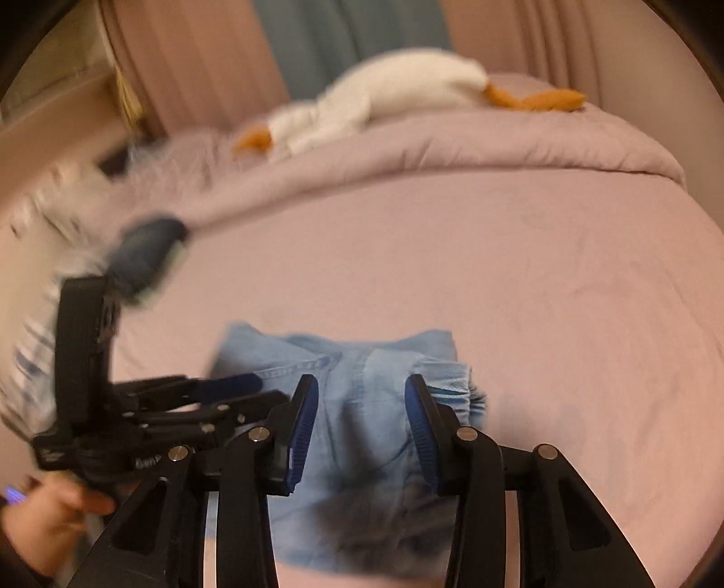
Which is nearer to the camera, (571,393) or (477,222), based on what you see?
(571,393)

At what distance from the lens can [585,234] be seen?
0.792ft

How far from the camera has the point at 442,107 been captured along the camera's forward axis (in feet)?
1.579

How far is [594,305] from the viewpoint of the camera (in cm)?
19.4

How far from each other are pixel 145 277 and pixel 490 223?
591 millimetres

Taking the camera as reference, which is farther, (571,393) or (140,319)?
(140,319)

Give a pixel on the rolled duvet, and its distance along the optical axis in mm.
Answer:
[452,144], 406 mm

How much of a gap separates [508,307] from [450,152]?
0.322 m

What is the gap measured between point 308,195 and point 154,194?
2.041 feet

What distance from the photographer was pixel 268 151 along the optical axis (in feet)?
2.018

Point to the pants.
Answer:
[362, 398]

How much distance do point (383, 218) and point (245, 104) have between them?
106.5 centimetres

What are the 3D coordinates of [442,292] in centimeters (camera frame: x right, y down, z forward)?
(7.9, -1.4, 26.3)

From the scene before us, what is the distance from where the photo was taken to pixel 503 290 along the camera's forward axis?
0.241 m

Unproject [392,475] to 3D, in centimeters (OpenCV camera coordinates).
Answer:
(1.8, 9.4, 13.8)

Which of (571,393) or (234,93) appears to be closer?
(571,393)

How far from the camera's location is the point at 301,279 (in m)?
0.342

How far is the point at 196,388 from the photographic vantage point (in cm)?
12.5

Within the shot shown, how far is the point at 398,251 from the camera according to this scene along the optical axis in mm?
322

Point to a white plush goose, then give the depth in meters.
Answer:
[385,94], 0.483 meters
